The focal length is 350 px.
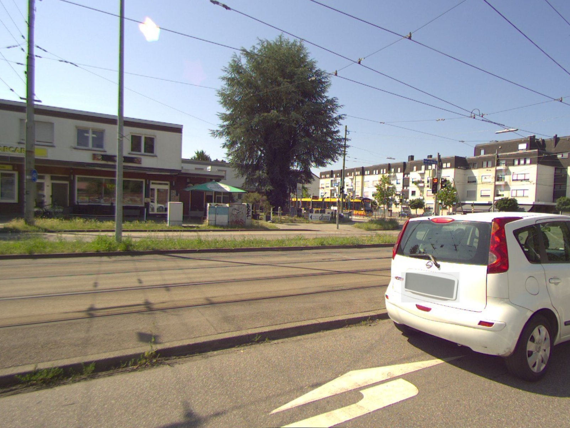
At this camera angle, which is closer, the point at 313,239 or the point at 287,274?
the point at 287,274

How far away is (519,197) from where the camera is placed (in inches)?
2415

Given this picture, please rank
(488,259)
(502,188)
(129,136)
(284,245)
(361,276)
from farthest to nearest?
(502,188) → (129,136) → (284,245) → (361,276) → (488,259)

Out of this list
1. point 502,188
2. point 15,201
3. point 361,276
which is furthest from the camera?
point 502,188

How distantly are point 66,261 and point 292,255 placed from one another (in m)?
5.66

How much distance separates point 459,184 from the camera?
234 ft

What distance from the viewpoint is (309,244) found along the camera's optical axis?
12502 mm

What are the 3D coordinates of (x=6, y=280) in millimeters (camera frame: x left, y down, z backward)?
(4807, 1115, -6354)

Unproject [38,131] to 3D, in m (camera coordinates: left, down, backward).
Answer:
(15.66, -5.05, -23.33)

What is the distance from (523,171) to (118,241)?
70.1 m

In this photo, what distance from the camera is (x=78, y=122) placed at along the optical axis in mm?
24163

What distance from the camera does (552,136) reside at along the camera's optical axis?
6220 cm

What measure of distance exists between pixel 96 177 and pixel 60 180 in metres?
4.63

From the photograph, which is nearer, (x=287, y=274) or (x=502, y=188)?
(x=287, y=274)

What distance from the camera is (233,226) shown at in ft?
73.3

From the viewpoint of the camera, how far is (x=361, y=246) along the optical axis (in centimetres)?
1304

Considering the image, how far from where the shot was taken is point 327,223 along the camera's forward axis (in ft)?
92.9

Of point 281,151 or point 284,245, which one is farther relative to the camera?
point 281,151

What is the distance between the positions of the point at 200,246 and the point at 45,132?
19.0m

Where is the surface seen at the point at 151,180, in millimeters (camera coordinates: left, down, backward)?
(12198, -2932, -32858)

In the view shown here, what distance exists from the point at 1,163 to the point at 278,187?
75.7ft

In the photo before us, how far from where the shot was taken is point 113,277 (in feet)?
22.5

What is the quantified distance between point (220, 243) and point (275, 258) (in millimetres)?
2300
